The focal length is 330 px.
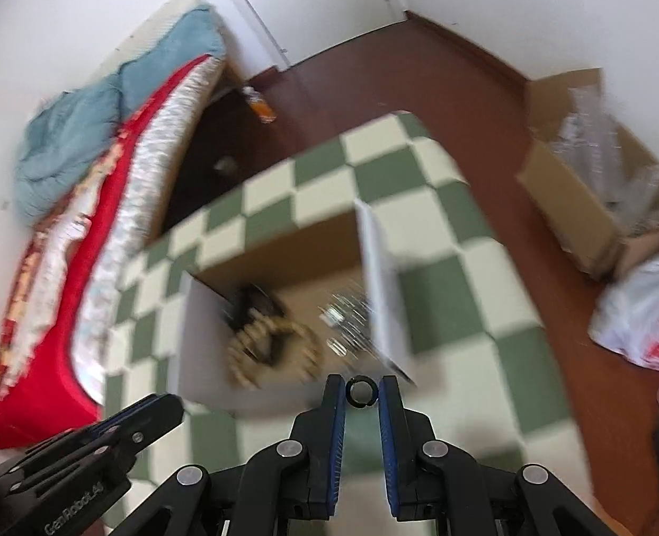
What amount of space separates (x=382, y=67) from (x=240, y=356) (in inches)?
64.01

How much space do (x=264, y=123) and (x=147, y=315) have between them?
144.3cm

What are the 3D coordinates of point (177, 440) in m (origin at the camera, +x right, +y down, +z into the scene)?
(-0.173, 0.182, 0.295)

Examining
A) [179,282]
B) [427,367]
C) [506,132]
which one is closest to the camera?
[427,367]

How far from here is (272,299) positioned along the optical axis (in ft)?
0.99

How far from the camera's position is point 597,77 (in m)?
0.46

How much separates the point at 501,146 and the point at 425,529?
40.17 inches

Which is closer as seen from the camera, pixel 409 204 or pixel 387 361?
pixel 387 361

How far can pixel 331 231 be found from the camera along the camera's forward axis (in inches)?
10.26

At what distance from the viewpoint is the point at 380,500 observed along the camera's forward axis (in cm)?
18.8

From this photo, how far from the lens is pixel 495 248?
0.815 feet

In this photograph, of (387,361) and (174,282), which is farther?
(174,282)

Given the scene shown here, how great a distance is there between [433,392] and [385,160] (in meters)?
0.26

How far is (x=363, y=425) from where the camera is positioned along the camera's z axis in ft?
0.73

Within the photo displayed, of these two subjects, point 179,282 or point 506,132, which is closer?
point 179,282

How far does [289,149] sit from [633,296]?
130.2cm

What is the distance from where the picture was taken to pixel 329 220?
25.1cm

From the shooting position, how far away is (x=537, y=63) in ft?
2.47

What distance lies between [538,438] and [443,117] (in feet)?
3.72

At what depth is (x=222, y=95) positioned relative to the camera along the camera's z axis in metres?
2.07

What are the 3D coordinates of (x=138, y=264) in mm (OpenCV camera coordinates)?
(-349, -15, 523)

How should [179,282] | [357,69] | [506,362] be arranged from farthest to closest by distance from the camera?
[357,69] > [179,282] > [506,362]

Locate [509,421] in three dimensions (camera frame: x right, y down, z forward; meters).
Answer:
(0.121, 0.103, 0.179)
